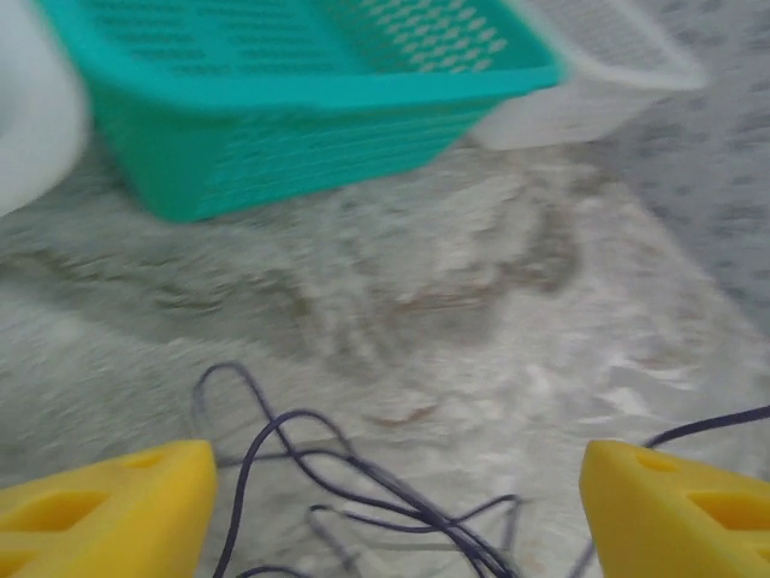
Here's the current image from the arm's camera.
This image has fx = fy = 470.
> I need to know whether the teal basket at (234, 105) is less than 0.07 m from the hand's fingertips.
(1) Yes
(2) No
2
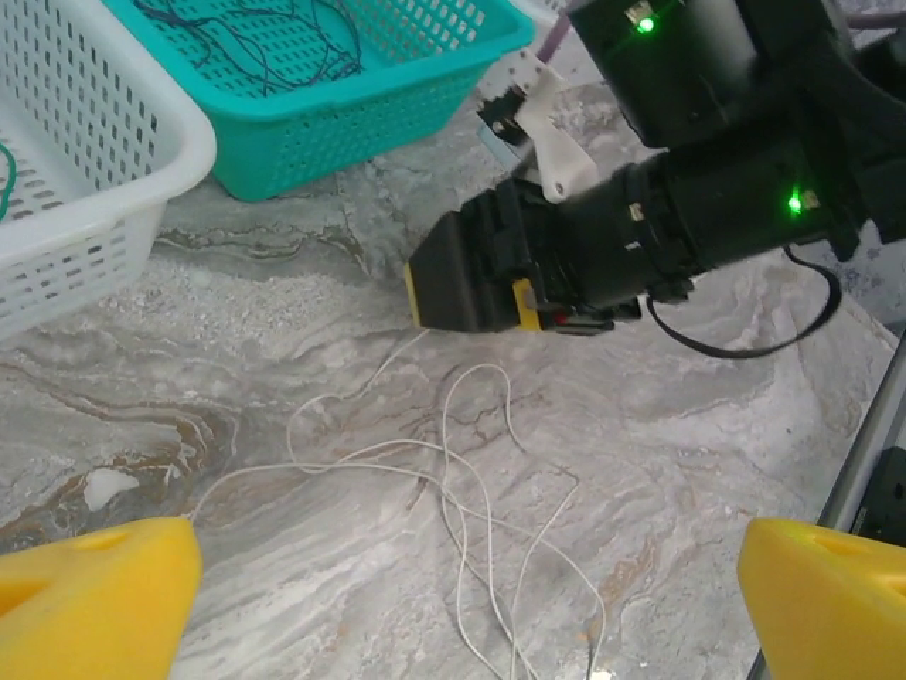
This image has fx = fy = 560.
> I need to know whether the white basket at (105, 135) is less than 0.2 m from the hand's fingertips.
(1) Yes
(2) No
2
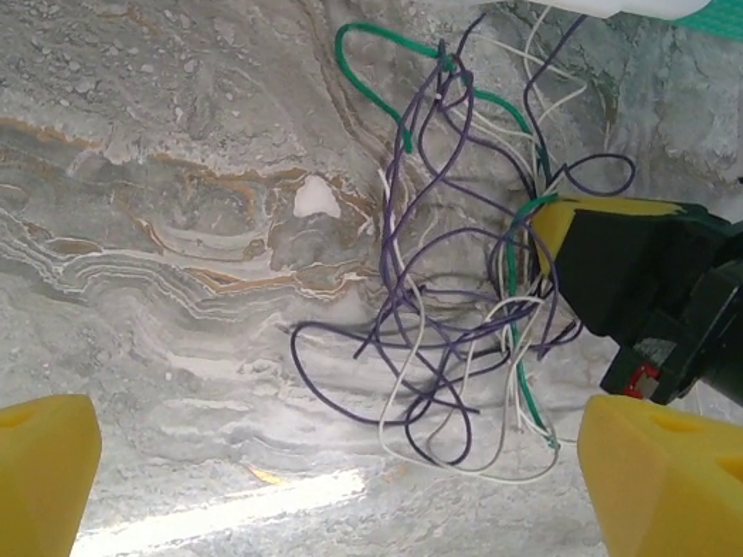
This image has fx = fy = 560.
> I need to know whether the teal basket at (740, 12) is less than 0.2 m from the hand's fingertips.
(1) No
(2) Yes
1
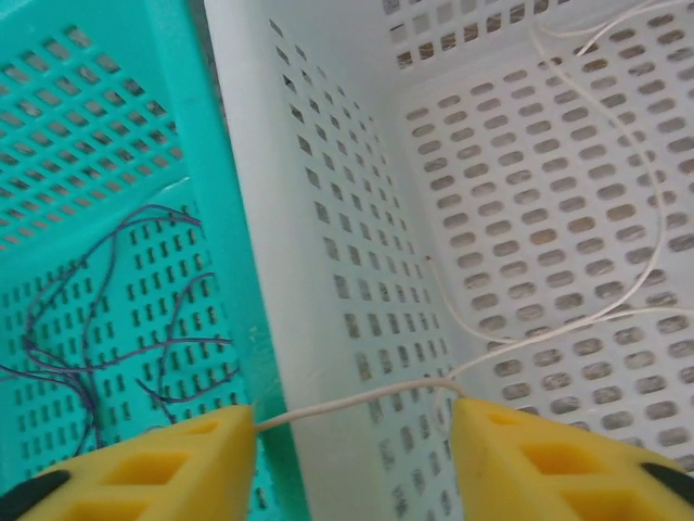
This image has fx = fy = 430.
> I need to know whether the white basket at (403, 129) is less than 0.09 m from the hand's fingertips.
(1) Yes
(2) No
2
